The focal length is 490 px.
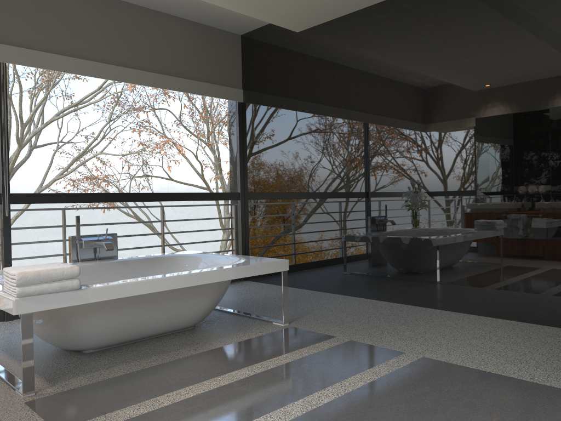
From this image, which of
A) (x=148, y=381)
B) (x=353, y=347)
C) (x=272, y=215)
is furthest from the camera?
(x=272, y=215)

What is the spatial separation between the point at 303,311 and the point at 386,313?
2.31 feet

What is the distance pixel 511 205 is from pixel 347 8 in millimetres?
2377

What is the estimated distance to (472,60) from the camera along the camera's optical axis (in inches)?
154

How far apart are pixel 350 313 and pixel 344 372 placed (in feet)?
4.70

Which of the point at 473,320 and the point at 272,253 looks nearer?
the point at 473,320

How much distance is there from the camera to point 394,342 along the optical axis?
323 centimetres

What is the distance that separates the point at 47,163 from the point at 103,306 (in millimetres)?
3521

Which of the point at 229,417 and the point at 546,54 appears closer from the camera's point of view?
the point at 229,417

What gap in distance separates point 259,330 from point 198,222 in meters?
3.98

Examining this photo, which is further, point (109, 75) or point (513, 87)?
point (109, 75)

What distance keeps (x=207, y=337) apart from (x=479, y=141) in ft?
8.49

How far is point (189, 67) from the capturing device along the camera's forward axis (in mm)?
5394

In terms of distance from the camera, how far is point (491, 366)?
2.73 metres

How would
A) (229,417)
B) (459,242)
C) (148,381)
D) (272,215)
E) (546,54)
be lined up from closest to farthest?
1. (229,417)
2. (148,381)
3. (546,54)
4. (459,242)
5. (272,215)

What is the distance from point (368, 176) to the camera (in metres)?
4.64

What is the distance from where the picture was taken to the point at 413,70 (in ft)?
14.0

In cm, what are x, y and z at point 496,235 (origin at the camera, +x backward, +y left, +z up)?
(-379, -169, -23)

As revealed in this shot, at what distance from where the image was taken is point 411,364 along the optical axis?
110 inches

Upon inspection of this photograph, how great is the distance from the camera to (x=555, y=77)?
3474 mm

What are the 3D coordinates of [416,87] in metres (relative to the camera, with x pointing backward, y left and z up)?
(-4.26, -1.19, 1.04)

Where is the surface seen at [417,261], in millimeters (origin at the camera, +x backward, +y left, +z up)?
(-4291, -1207, -490)

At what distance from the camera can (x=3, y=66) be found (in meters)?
4.10
